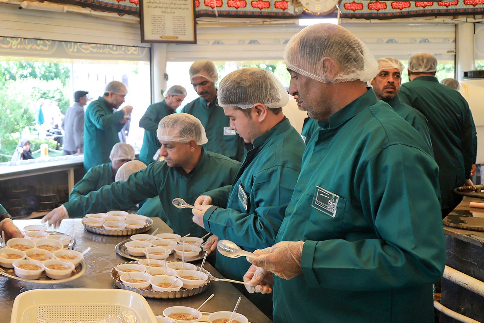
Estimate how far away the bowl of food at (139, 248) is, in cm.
257.2
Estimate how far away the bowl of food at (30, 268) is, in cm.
219.7
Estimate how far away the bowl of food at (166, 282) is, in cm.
210.9
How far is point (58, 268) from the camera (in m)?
2.230
